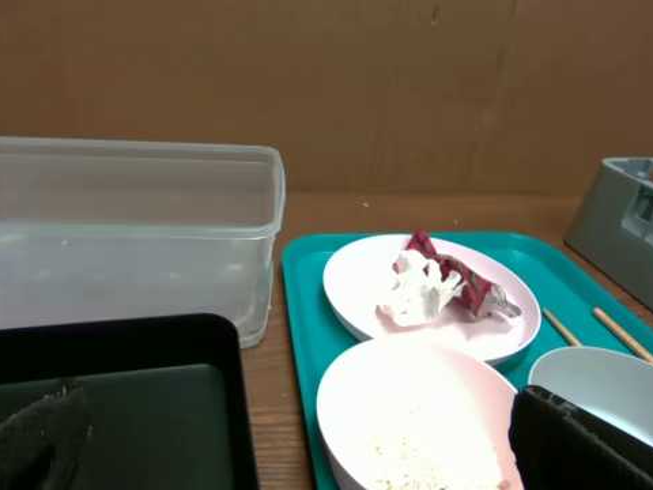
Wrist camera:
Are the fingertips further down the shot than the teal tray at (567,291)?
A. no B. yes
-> B
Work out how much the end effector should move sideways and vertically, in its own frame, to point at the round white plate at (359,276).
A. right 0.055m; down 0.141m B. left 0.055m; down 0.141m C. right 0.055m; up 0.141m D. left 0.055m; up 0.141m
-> A
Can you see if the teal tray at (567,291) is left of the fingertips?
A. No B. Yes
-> A
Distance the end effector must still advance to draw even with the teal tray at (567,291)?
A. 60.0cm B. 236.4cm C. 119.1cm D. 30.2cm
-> D
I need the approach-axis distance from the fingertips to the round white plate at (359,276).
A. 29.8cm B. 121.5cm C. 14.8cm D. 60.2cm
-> A
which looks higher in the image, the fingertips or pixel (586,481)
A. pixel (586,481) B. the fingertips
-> B
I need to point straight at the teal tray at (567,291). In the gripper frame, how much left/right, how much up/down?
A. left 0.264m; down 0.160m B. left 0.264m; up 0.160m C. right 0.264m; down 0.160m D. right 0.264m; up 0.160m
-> C
